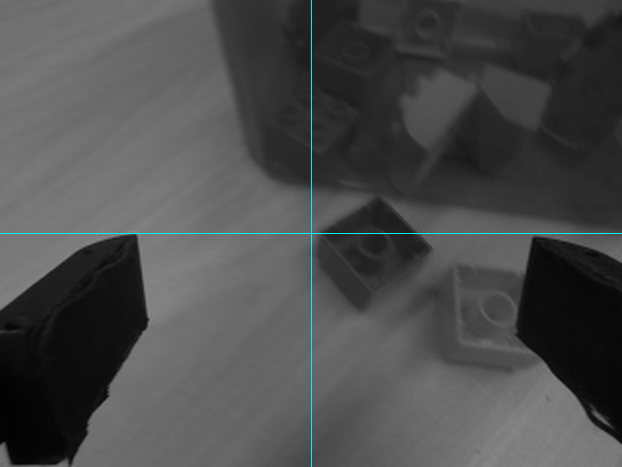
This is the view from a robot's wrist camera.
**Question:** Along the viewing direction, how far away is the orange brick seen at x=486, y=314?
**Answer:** 0.158 meters

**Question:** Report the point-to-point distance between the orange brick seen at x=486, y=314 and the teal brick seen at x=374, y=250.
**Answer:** 0.048 meters

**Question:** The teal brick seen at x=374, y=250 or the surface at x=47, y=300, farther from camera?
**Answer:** the teal brick seen at x=374, y=250

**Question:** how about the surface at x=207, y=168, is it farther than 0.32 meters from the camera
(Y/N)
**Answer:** N

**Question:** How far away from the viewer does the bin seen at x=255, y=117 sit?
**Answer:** 0.170 meters

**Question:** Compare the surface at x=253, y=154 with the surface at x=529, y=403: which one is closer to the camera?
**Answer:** the surface at x=529, y=403

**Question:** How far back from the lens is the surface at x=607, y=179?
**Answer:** 0.171 meters

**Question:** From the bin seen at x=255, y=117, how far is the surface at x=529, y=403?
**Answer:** 0.150 meters

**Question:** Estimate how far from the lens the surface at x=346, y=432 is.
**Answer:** 0.148 meters

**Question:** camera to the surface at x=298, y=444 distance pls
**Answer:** 0.145 meters

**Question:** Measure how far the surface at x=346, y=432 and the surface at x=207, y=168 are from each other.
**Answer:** 0.133 meters

